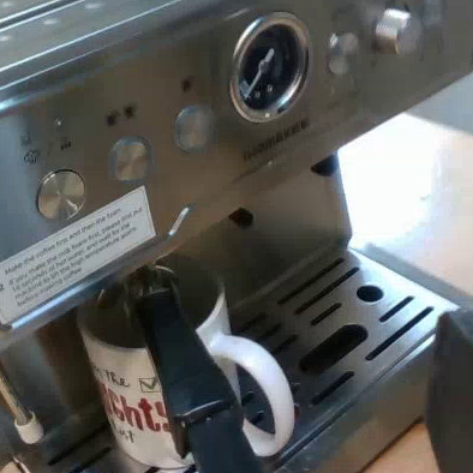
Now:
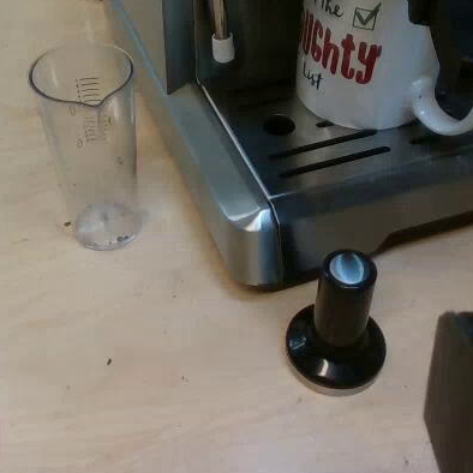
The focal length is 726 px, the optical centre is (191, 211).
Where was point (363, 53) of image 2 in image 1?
[161, 410]
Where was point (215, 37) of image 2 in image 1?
[18, 423]
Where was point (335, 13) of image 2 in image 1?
[123, 384]
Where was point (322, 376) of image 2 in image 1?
out of view
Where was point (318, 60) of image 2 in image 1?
[124, 420]
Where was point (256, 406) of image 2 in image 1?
out of view
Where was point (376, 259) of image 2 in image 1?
out of view
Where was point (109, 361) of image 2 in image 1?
out of view
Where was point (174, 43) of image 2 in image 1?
out of view
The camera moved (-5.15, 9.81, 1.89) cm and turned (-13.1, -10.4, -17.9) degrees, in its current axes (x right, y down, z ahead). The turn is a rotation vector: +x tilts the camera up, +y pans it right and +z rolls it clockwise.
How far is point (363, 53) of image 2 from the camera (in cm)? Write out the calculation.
Match in image 1: (161, 410)
Lens distortion: small
Without the rotation = (161, 410) rotated by (13.1, 10.4, 17.9) degrees = (258, 244)
Shift in y = 244 - 53 = 191 px
Pixels from centre = 244 - 211 = 33 px
Depth = (focal length · move down - pixels from centre · move ahead) / shift = (726 · 9.81 - 33 · 1.89) / 191 = (7122.06 - 62.37) / 191 = 7059.69 / 191 = 37.0 cm
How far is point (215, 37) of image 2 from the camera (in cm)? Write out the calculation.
Match in image 1: (18, 423)
Lens distortion: small
Without the rotation = (18, 423) rotated by (13.1, 10.4, 17.9) degrees = (127, 211)
Shift in y = 211 - 37 = 174 px
Pixels from centre = 211 - 211 = 0 px
Depth = (focal length · move down - pixels from centre · move ahead) / shift = (726 · 9.81 - 0 · 1.89) / 174 = (7122.06 - 0) / 174 = 7122.06 / 174 = 40.9 cm
